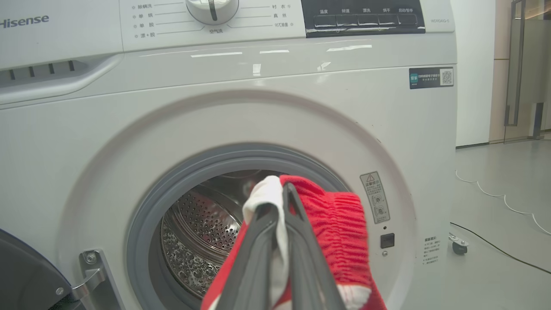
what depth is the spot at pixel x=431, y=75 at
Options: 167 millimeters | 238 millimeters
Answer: 238 millimeters
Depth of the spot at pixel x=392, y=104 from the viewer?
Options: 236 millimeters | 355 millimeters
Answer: 236 millimeters
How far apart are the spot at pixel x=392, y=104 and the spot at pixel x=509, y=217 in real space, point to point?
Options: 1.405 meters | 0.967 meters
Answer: 1.405 meters
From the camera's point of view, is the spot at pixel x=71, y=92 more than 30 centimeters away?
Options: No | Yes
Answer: No
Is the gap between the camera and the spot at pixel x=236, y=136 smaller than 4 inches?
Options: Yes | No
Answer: No
